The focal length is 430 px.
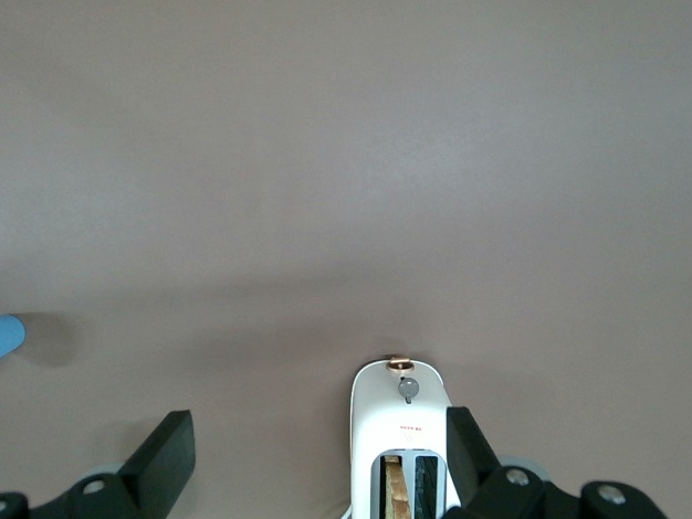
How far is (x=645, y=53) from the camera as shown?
0.575m

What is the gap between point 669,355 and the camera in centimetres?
62.6

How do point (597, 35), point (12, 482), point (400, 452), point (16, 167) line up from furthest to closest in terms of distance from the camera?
1. point (12, 482)
2. point (16, 167)
3. point (597, 35)
4. point (400, 452)

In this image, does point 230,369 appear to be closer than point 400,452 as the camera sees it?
No

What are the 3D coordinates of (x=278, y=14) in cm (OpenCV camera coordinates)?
(-9.5, -34.1, 59.2)

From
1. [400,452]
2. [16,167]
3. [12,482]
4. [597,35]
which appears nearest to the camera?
[400,452]

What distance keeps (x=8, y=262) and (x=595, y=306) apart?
2.929 feet

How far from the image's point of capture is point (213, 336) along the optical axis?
25.95 inches

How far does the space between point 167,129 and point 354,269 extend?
1.117ft

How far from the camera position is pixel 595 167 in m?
0.597

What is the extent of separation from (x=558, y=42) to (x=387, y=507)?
64.1 centimetres

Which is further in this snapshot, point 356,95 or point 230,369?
point 230,369

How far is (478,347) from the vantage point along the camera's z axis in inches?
25.19

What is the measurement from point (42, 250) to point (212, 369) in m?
0.319

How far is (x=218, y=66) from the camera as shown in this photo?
606 mm

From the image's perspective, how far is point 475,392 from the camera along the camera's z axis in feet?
2.130

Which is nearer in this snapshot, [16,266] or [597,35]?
[597,35]

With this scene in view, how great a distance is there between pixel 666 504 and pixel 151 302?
0.856 metres

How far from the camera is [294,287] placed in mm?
643

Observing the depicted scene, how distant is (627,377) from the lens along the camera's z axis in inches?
24.96

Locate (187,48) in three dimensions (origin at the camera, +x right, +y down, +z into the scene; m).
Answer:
(-0.225, -0.301, 0.604)

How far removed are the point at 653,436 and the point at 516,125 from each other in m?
0.517

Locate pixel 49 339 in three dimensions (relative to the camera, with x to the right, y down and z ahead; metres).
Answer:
(-0.470, 0.127, 0.674)
